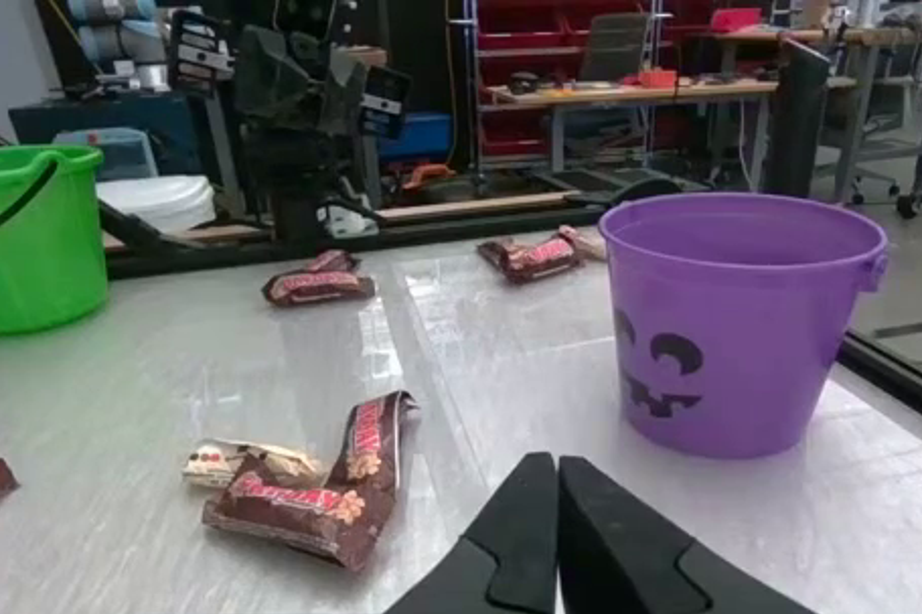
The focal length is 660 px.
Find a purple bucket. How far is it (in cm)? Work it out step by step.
Position in the image: (744, 270)
Edge pixels: (617, 326), (846, 326)
Size in pixels = 846 - 617 = 229 px
Actual size ≈ 11.2 cm
Depth = focal length * actual size / size in pixels = 660 * 11.2 / 229 = 32.3 cm
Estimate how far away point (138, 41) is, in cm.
217.5
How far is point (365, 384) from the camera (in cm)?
45.2
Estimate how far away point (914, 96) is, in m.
3.486
